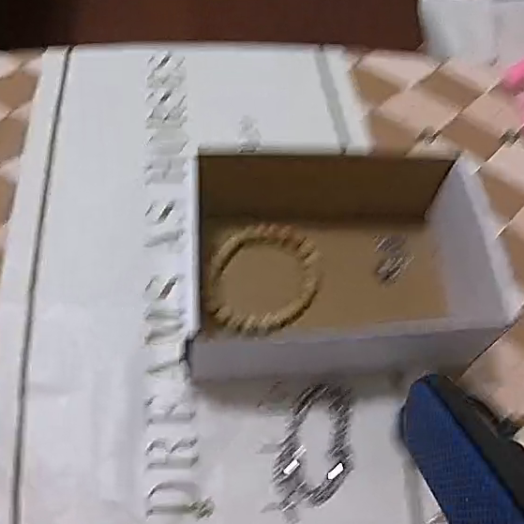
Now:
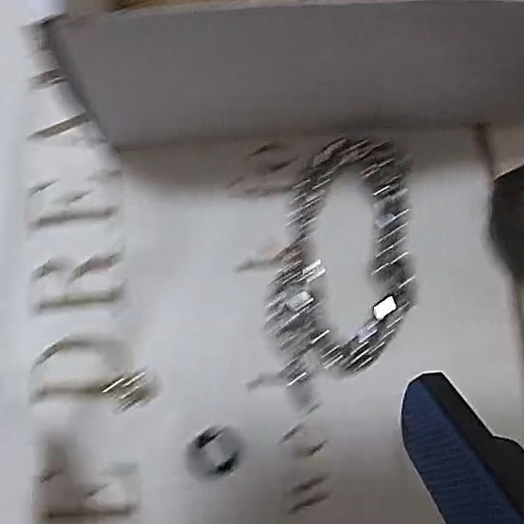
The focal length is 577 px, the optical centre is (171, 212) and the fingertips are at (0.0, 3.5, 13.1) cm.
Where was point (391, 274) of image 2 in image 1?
[340, 454]
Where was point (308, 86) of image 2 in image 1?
[303, 363]
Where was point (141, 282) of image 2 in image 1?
[207, 454]
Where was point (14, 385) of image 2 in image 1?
[135, 507]
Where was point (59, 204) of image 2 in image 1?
[162, 410]
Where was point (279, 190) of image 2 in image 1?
[283, 410]
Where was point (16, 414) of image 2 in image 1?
[136, 522]
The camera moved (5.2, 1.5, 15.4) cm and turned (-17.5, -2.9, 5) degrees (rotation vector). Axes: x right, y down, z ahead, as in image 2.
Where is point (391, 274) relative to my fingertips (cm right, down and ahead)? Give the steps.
Match in image 1: (340, 454)
Lens distortion: too large to triangulate
Depth: about 16.3 cm
Right of the camera: about 6.6 cm
Down from the camera: about 1.8 cm
Offset = (right, down, depth) - fingertips = (6.6, 1.8, 16.3) - (0.0, 3.5, 13.1) = (6.6, -1.7, 3.2) cm
Between the fingers? no
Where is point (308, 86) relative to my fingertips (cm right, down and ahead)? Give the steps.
Match in image 1: (303, 363)
Lens distortion: too large to triangulate
Depth: about 14.8 cm
Right of the camera: about 3.7 cm
Down from the camera: about -3.4 cm
Offset = (right, down, depth) - fingertips = (3.7, -3.4, 14.8) - (0.0, 3.5, 13.1) = (3.7, -6.9, 1.7) cm
Between the fingers? no
